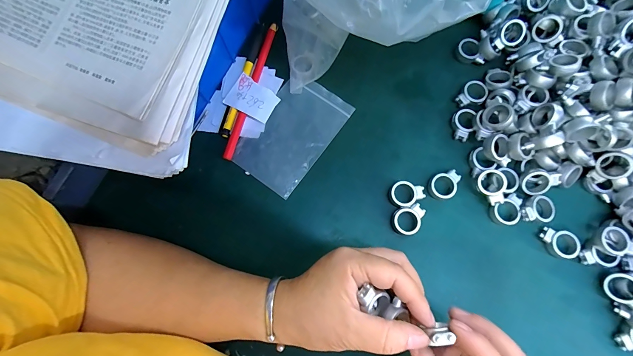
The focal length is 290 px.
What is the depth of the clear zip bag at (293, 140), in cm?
31.3
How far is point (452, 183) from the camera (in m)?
0.29
